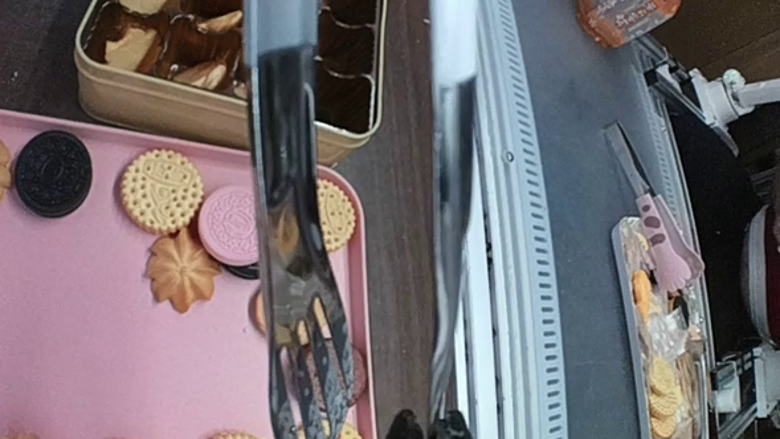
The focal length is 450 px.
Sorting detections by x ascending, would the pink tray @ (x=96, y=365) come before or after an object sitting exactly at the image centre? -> before
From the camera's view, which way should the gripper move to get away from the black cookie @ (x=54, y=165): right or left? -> right
